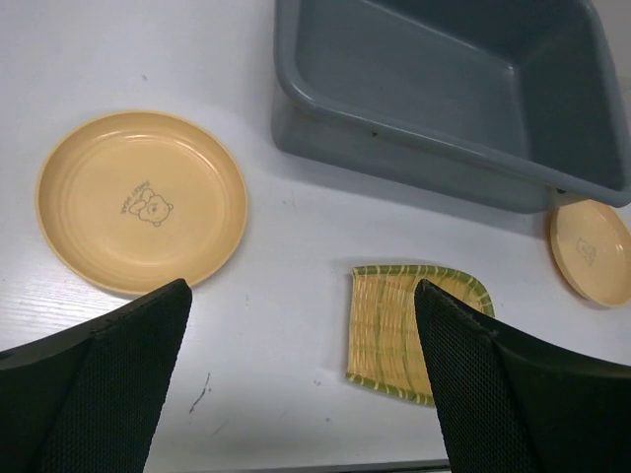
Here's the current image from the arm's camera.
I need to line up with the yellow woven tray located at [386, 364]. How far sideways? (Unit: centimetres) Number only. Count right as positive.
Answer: +8.7
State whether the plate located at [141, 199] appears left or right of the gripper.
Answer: left
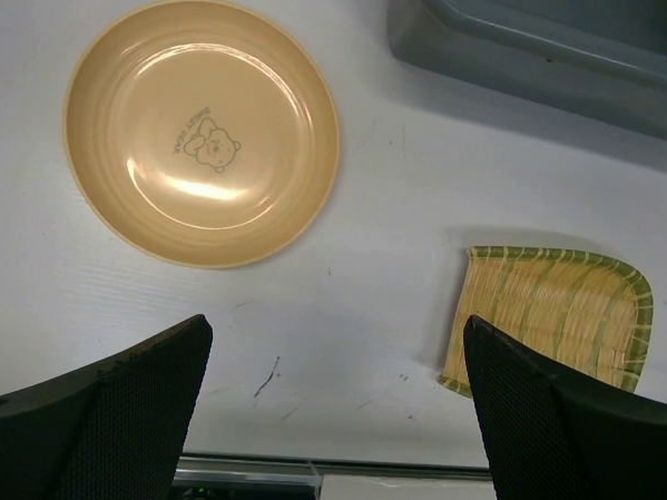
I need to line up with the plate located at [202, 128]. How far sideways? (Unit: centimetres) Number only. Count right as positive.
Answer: -11.3
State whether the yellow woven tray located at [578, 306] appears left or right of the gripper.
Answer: right
